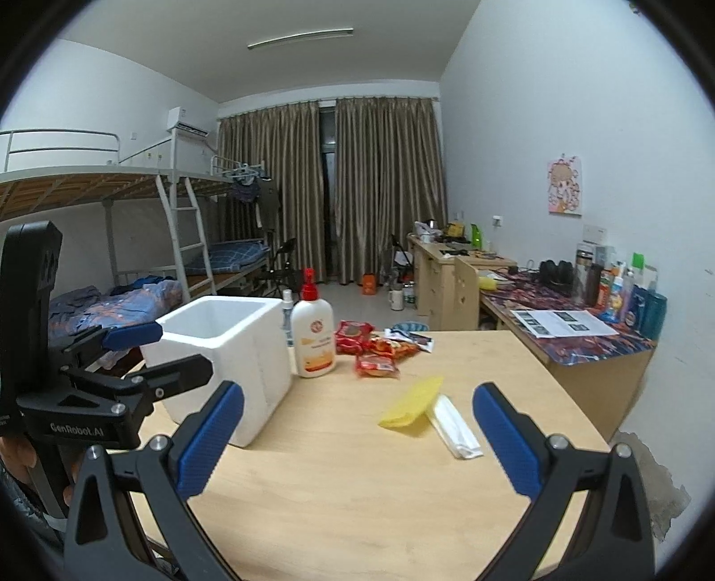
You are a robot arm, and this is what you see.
**The white folded cloth @ 456,429 — depth? Answer in metres.**
0.315 m

**The spot at 329,526 — depth? Answer in metres.**
0.214 m

**The spot at 330,212 — depth? Answer in metres.**
3.799 m

**The lotion pump bottle @ 314,333 — depth? Answer in metres.**
0.463 m

**The spot at 178,241 — depth? Answer in metres.**
1.563 m

**The spot at 368,376 — depth? Answer in metres.**
0.497 m

**Find the difference in distance from the camera, the spot at 163,229 versus the spot at 308,321. Answer in metres.**
2.095 m

**In three-dimensional space, how far apart are the lotion pump bottle @ 314,333 and the white folded cloth @ 456,429? Answer in metres.**
0.276 m

